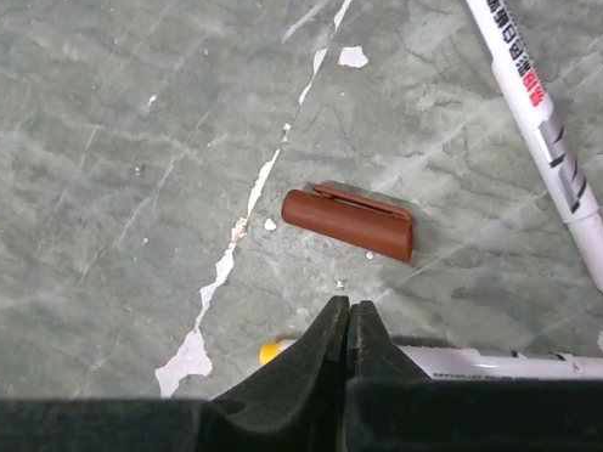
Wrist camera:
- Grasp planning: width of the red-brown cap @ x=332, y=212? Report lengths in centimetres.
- Around 1.5 centimetres across.
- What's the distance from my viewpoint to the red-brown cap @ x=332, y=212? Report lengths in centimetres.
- Maybe 15.9 centimetres.
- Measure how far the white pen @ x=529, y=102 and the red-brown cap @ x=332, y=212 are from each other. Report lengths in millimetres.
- Around 63 millimetres.
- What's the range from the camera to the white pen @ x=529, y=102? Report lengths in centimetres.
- Roughly 13.4 centimetres from the viewpoint.
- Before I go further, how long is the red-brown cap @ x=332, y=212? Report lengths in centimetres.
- Roughly 4.1 centimetres.
